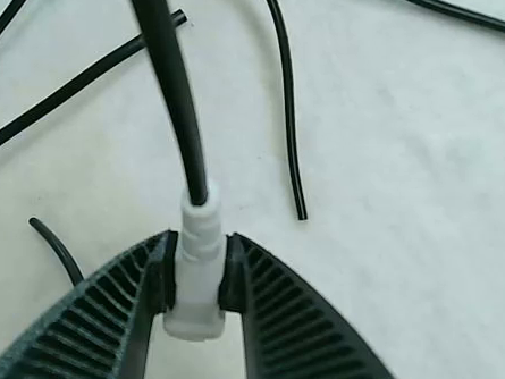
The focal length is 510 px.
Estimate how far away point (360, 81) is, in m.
0.19
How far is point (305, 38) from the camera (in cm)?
19.6
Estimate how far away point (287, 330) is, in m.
0.10
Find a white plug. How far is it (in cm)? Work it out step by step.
Pixel: (195, 283)
Endpoints: (174, 259), (223, 261)
Apparent span = sqrt((223 - 174)**2 + (261 - 259)**2) = 49 px
Real span ~ 1.2 cm
Depth = focal length * real span / apparent span = 510 * 1.2 / 49 = 12.5 cm
